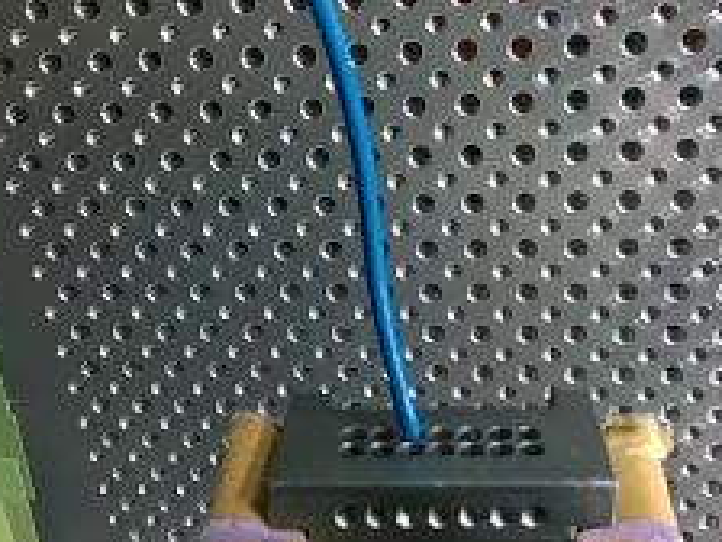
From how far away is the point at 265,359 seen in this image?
0.435m

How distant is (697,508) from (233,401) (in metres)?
0.218

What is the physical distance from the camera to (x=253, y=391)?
1.457 ft

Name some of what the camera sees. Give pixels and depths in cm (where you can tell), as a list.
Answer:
- blue cable [369,185]
- dark perforated connector [439,485]: 11.2 cm

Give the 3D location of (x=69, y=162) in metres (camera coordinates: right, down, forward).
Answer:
(-0.118, -0.044, 0.408)

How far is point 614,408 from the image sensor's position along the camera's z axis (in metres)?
0.415

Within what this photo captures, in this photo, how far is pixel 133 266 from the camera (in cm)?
42.9

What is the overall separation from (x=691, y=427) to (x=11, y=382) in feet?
1.025

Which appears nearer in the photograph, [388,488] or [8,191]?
[388,488]

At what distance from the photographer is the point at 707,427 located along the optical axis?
409 millimetres

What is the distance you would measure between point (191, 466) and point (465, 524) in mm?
376

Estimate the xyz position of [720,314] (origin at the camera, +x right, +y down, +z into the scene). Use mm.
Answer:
(145, 17, 383)

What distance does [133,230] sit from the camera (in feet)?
1.362

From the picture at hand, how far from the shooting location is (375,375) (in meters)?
0.428

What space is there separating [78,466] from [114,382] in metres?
0.058

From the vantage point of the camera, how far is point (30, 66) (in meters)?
0.389

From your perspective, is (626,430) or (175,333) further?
(175,333)
